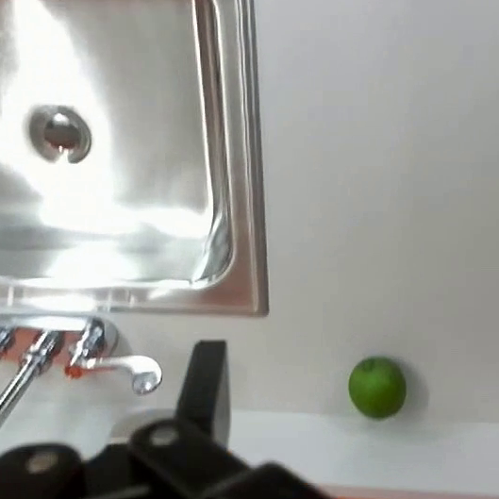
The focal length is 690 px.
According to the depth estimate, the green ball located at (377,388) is 27.9 inches from the camera.
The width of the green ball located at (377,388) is 2.4 inches.
